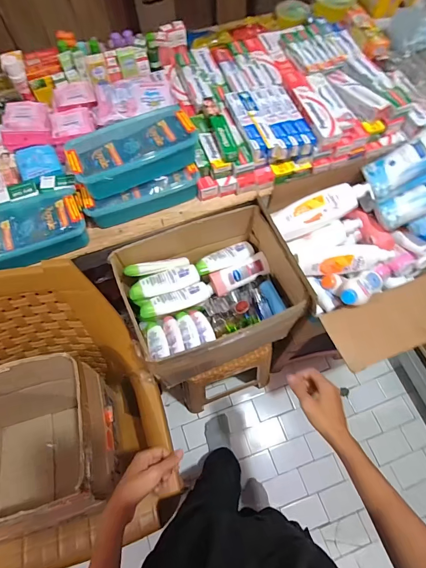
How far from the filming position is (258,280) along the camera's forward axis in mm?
915

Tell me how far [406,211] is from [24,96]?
976mm

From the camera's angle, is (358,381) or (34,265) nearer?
(34,265)

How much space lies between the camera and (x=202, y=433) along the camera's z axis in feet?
4.220

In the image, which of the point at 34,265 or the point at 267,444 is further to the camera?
the point at 267,444

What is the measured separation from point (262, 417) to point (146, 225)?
930 millimetres

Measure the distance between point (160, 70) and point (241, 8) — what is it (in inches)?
65.58

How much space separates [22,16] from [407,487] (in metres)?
3.121

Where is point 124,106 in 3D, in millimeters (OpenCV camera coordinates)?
(-205, -414, 785)

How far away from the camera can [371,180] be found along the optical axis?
789 mm

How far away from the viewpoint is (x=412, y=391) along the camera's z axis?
4.251ft

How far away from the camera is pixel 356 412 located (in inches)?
51.99

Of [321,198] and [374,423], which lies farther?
[374,423]

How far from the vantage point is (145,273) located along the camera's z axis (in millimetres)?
833

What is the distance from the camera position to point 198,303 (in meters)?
0.807

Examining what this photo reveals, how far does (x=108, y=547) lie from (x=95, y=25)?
96.25 inches

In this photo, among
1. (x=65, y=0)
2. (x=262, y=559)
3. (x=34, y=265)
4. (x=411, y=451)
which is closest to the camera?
(x=262, y=559)

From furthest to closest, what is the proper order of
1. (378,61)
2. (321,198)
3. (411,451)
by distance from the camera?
(411,451), (378,61), (321,198)

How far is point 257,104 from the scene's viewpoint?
79.2 cm

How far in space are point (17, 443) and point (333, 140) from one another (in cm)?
113.4

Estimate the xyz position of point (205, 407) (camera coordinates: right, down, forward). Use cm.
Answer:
(-3.0, 50.1, 133.6)

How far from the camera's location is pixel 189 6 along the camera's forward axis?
2.160 m

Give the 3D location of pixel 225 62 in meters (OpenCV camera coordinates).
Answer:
(0.033, -0.581, 0.891)
